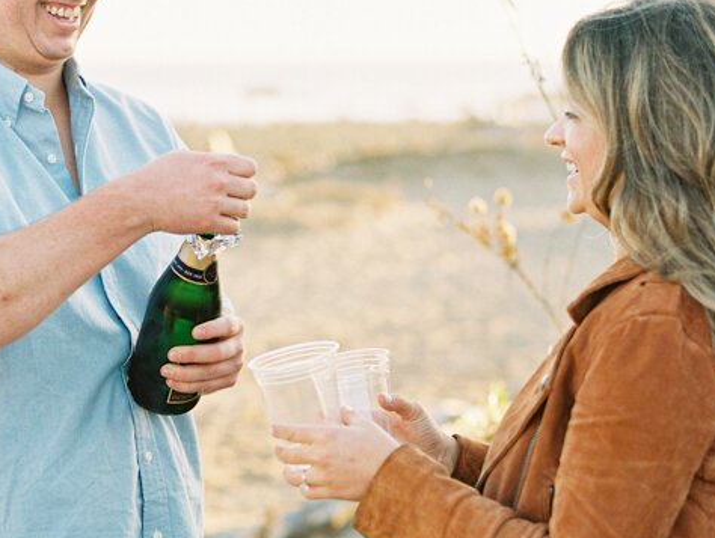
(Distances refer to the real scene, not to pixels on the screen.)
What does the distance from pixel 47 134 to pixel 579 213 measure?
104cm

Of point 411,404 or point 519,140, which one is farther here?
point 519,140

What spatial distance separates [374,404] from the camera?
7.78ft

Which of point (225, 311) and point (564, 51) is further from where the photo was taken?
point (225, 311)

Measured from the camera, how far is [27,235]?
2.11 meters

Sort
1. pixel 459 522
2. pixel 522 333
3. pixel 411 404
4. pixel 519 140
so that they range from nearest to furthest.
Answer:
pixel 459 522, pixel 411 404, pixel 522 333, pixel 519 140

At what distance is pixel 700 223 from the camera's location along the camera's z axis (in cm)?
204

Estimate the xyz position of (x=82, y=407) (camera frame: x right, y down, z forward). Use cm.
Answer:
(-49, 25, 246)

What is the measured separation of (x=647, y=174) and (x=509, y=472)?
510 millimetres

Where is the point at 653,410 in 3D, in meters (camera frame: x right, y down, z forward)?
(0.40, 0.19, 1.94)

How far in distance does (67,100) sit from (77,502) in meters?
0.83

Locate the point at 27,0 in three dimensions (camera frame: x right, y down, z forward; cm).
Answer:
(-61, -50, 256)

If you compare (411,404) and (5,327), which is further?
(411,404)

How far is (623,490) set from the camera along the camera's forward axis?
1940 millimetres

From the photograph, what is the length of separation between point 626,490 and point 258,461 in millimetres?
6217

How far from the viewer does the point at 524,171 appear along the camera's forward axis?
23.6 metres

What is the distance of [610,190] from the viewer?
83.2 inches

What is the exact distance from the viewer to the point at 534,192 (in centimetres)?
2167

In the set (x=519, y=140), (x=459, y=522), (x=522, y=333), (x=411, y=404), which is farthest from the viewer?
(x=519, y=140)

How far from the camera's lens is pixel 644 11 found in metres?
2.08

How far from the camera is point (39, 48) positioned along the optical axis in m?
2.60

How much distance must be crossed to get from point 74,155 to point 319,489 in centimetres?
91

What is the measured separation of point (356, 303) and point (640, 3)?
10675 millimetres
